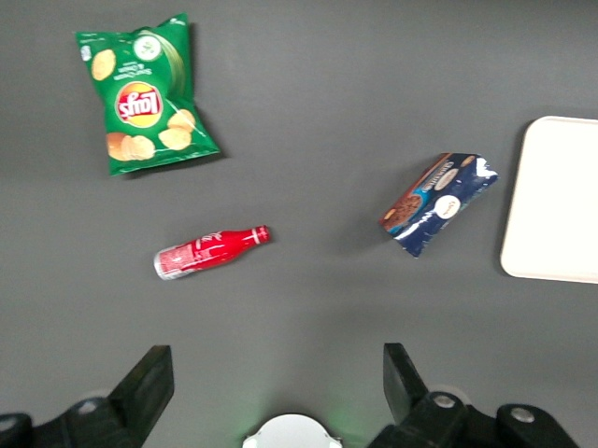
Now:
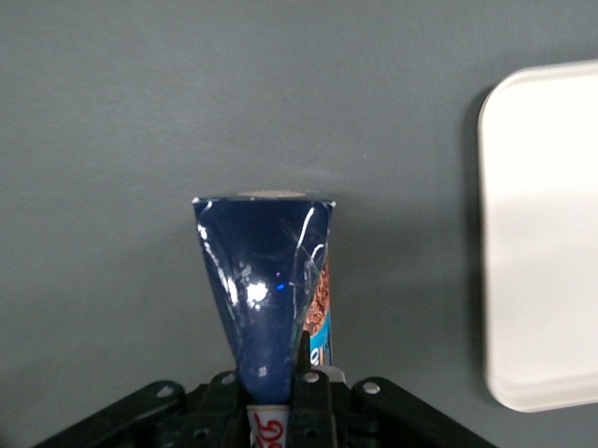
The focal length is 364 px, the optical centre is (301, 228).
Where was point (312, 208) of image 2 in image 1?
moved
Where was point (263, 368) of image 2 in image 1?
moved
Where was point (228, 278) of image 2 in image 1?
moved
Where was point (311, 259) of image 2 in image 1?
moved
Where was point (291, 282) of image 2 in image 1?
moved
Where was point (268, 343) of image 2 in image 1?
moved
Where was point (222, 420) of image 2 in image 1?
on the gripper
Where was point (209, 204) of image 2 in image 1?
moved
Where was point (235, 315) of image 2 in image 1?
moved
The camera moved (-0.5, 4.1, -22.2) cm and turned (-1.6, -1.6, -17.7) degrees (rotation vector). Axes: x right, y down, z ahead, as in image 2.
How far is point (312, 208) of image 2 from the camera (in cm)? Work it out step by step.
Same point in image 1: it moved, so can't triangulate
Depth by eye: about 11.7 cm
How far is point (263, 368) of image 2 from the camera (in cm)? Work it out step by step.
Same point in image 1: it moved, so can't triangulate
Depth by eye: about 11.0 cm
